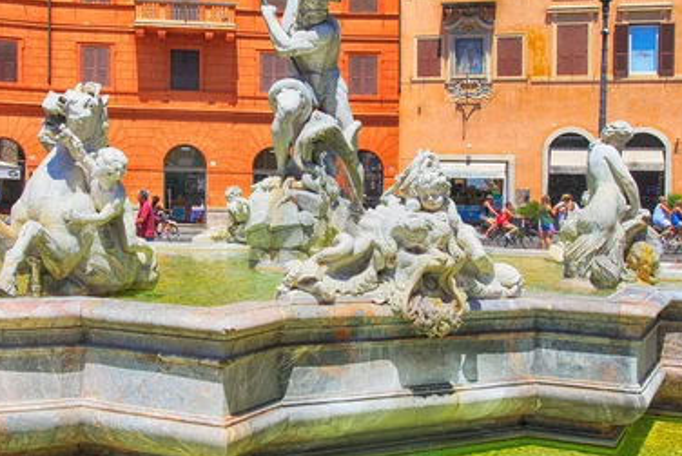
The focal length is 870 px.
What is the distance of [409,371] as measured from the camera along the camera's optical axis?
4.40m

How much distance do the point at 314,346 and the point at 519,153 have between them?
93.9ft

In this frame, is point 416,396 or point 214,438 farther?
point 416,396

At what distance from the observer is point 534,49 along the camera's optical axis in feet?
104

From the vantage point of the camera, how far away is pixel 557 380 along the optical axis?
4668mm

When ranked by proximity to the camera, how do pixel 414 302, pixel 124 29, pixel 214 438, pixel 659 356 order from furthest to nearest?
pixel 124 29 > pixel 659 356 > pixel 414 302 > pixel 214 438

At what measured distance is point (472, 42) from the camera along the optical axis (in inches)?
1263

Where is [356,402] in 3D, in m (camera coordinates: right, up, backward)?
(0.07, -0.84, -4.23)

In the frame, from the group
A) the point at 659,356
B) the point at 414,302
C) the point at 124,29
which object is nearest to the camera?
the point at 414,302

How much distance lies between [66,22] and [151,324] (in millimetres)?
29862

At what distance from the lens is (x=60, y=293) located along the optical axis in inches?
184

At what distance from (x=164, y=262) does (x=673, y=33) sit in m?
27.7

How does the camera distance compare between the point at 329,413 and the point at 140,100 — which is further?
the point at 140,100

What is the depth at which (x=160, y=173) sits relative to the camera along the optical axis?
3173 centimetres

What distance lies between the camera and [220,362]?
3626mm

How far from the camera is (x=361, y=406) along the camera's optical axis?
4245mm

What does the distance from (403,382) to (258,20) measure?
96.0 ft

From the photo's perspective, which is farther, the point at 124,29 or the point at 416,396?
the point at 124,29

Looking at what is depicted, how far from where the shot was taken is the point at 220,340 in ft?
11.8

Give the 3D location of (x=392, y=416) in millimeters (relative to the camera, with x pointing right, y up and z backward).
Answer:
(252, -930, -4339)

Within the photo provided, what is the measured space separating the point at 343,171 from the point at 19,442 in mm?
4388

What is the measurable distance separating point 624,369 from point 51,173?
3291mm

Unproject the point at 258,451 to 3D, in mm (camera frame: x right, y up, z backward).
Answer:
(-391, -1049, -4102)
